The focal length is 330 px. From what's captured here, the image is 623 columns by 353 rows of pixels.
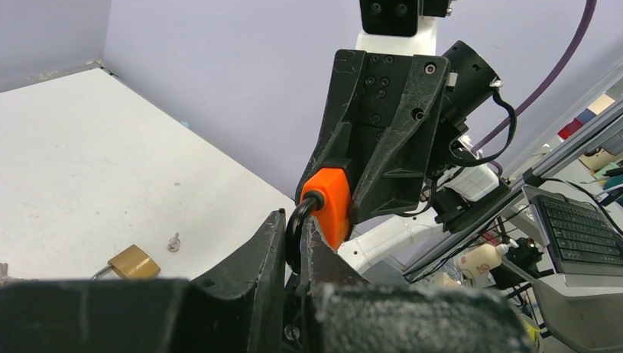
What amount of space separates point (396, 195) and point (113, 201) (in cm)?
58.6

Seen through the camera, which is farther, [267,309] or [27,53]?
[27,53]

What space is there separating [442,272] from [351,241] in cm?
43.5

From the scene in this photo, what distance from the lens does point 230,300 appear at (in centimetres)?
4.1

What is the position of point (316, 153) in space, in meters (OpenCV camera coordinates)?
(0.003, -0.014, 0.198)

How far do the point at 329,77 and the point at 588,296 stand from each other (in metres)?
2.512

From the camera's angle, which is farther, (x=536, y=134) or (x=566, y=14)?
(x=536, y=134)

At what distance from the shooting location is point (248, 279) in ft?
0.248

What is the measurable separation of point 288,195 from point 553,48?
0.670m

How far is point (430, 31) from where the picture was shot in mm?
232

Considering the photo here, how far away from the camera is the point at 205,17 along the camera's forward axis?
759 millimetres

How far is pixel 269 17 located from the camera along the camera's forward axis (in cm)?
72.1

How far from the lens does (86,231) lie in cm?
54.9

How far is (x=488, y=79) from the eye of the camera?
27.2cm

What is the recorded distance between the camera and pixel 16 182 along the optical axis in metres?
0.548

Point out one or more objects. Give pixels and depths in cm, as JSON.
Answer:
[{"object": "orange padlock", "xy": [327, 196], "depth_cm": 15.5}]

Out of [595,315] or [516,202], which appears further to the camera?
[595,315]

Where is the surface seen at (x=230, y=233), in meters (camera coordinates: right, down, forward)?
(-0.173, 0.121, 0.700)
